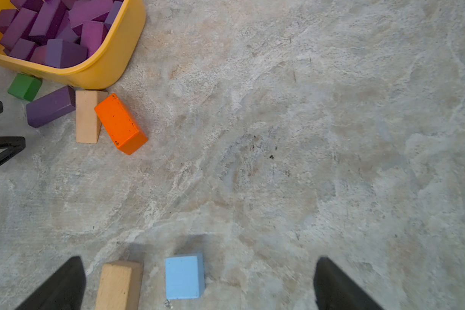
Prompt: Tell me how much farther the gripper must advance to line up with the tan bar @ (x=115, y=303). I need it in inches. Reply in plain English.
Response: The forward offset of the tan bar @ (x=115, y=303) from the gripper's fingertips along the tool axis is 3.2 inches.

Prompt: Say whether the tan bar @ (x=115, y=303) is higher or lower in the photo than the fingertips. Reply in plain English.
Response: The tan bar @ (x=115, y=303) is lower in the photo.

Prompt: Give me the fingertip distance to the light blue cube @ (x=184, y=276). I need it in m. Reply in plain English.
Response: Distance from the claw tips to the light blue cube @ (x=184, y=276) is estimated at 0.167 metres.

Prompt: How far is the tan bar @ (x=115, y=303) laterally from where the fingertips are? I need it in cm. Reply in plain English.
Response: The horizontal offset in the image from the tool tip to the tan bar @ (x=115, y=303) is 8.5 centimetres to the left.

